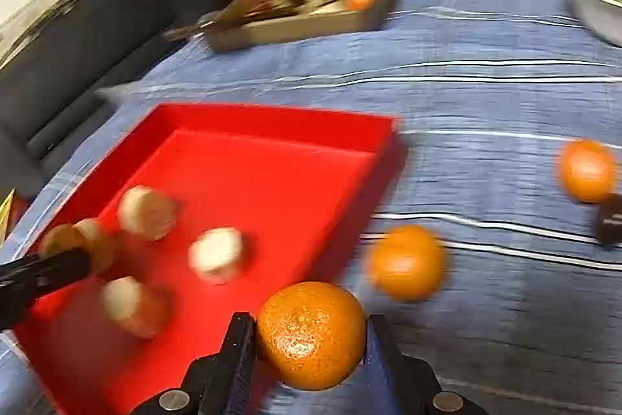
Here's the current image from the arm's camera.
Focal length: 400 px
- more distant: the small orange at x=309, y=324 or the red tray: the red tray
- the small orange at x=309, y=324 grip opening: 3.0 centimetres
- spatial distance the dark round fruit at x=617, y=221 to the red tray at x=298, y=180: 19.0 centimetres
